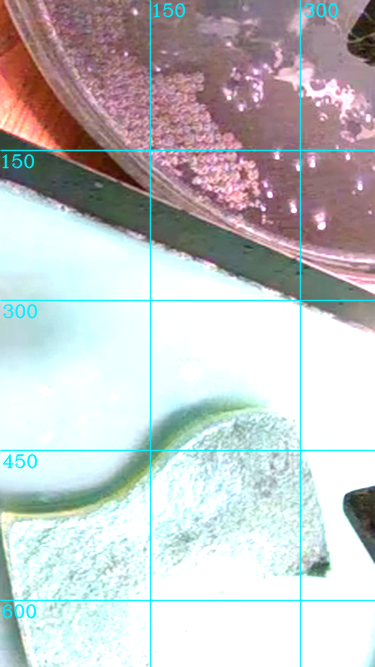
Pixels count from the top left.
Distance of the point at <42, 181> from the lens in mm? approx. 208 mm
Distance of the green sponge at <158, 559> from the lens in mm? approx. 200 mm
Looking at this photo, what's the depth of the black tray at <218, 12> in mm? approx. 229 mm
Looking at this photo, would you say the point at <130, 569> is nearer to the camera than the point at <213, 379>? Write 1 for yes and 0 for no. 1
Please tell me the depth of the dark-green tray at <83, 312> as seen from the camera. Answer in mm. approx. 216 mm
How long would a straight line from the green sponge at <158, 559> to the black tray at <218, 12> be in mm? approx. 228 mm
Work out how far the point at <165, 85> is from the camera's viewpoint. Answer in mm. approx. 222 mm
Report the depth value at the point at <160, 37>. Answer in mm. approx. 222 mm
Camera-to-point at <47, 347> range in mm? approx. 212 mm
